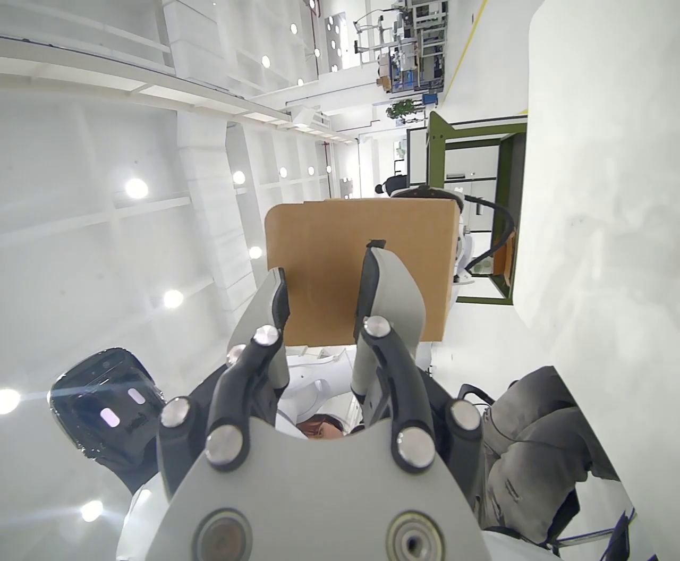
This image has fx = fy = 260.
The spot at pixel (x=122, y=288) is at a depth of three hundred fifty-nine centimetres.
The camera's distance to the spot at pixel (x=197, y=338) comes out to four hundred forty-one centimetres.
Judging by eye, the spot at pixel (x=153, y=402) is forty-six centimetres from the camera.
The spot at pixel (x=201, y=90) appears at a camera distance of three hundred sixty-four centimetres.
